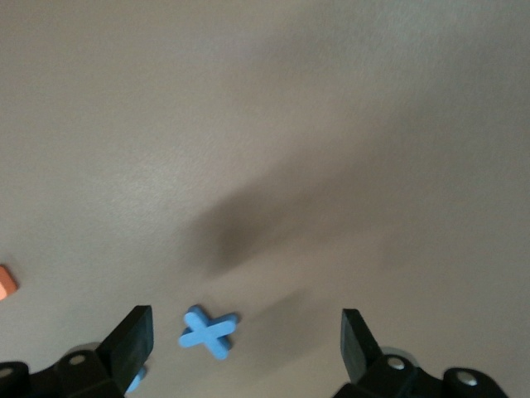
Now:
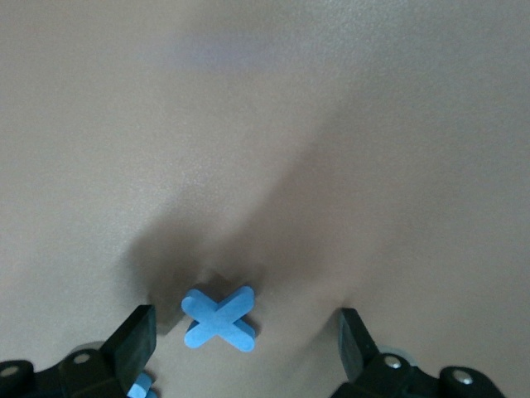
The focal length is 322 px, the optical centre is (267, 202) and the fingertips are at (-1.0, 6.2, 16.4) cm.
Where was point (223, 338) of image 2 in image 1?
[207, 346]
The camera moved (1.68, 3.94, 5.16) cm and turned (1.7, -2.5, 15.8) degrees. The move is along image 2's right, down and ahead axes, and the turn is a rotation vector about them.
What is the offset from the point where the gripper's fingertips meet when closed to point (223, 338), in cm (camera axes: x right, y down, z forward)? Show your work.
Match in image 1: (207, 346)
Lens distortion: small
Corrected for the turn = (207, 346) rotated by (-1.7, 2.5, -15.8) degrees = (264, 366)
Parallax in x = 264 - 223 = 41 px
Pixels from centre = 264 - 267 = -3 px
Depth = (focal length * move right - pixels from centre * move ahead) / parallax = (322 * 1.68 - (-3) * 5.16) / 41 = (540.96 - (-15.48)) / 41 = 556.44 / 41 = 13.6 cm
Right of the camera = (x - centre x) * depth / focal length = (223 - 267) * 13.6 / 322 = -1.9 cm
Down from the camera = (y - centre y) * depth / focal length = (338 - 202) * 13.6 / 322 = 5.7 cm
Offset = (right, down, depth) - fingertips = (-1.9, 5.7, 13.6) - (-1.0, 6.2, 16.4) = (-0.9, -0.5, -2.8) cm
Between the fingers? maybe
